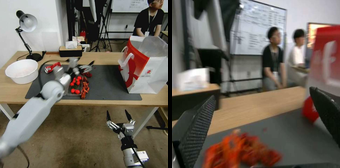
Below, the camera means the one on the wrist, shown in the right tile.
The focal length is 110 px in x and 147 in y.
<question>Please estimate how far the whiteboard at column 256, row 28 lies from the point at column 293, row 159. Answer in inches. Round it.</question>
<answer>roughly 100 in</answer>
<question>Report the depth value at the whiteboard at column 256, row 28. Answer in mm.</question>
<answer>roughly 2592 mm</answer>
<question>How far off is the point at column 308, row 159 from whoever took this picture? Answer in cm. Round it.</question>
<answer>roughly 32 cm</answer>
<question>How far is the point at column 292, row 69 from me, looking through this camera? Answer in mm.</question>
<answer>roughly 1918 mm</answer>
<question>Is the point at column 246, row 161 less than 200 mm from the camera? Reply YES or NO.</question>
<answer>NO</answer>
